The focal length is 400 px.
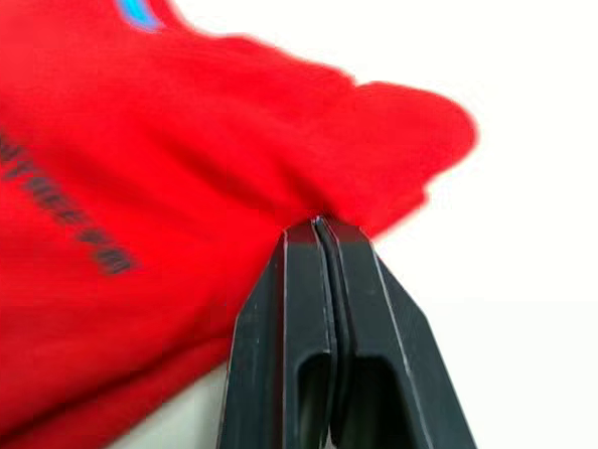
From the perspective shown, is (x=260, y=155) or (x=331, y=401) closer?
(x=331, y=401)

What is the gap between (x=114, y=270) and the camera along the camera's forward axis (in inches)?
3.60

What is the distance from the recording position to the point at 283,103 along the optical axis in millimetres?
124

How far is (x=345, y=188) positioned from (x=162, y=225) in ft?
0.157

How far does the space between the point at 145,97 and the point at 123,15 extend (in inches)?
2.22

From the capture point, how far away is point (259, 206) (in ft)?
0.336

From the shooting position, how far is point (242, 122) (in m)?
0.110

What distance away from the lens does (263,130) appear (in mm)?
109

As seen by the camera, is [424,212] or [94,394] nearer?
[94,394]

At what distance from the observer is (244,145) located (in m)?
0.106

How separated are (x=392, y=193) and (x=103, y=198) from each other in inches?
3.00

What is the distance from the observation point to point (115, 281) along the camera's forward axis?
0.089 metres

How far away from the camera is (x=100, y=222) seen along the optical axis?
9.9cm

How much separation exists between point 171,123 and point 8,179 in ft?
0.150

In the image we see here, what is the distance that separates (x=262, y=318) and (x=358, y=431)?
24 mm

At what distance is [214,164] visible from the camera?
10.4 centimetres

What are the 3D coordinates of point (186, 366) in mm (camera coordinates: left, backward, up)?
(23, -81, -29)

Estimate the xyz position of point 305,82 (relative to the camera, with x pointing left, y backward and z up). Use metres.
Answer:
(-0.002, -0.128, 0.046)

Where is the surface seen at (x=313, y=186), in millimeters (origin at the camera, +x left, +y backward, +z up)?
(-4, -99, 10)

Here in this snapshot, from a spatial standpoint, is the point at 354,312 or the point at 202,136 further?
the point at 202,136
